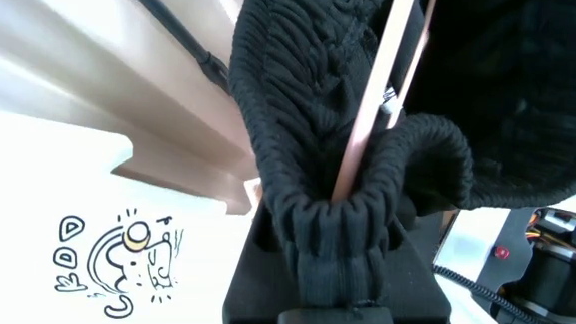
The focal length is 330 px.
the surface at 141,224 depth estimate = 535 millimeters
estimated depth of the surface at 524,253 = 783 millimeters
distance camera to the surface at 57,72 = 525 millimeters
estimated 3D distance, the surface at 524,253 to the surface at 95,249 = 926 millimeters
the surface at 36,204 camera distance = 393 millimeters
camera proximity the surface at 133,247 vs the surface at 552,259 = the surface at 133,247
